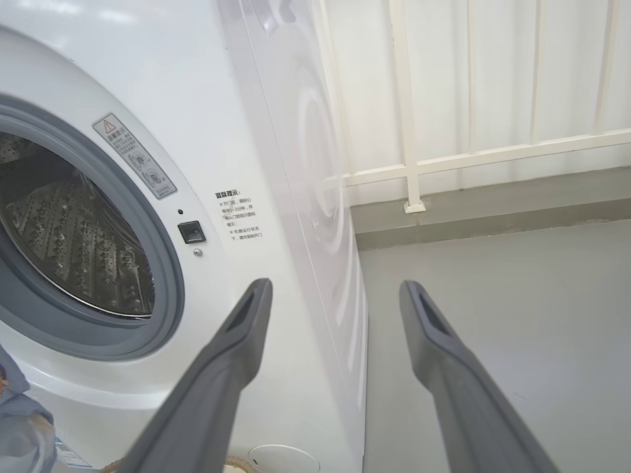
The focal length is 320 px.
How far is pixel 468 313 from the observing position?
72.0 centimetres

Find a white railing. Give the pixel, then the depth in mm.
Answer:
(497,154), 928 mm

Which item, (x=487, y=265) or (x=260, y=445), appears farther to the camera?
(x=487, y=265)

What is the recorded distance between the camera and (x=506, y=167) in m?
1.071

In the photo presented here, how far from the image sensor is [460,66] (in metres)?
0.901

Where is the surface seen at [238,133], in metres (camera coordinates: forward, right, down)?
(0.232, -0.055, -0.074)

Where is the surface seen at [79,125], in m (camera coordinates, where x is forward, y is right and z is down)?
(0.266, -0.196, -0.092)

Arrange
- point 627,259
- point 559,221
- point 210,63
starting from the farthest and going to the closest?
point 559,221 → point 627,259 → point 210,63

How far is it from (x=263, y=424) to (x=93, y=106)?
0.384 meters

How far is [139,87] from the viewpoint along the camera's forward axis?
228mm

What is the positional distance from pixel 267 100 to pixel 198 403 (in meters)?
0.243

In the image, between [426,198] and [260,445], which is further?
[426,198]

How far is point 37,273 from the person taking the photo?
1.507 feet

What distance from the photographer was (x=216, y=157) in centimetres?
24.4

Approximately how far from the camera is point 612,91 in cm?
85.4

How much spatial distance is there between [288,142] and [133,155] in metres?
0.132

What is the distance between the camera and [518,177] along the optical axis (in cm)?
108.2

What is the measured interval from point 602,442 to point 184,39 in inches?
27.04
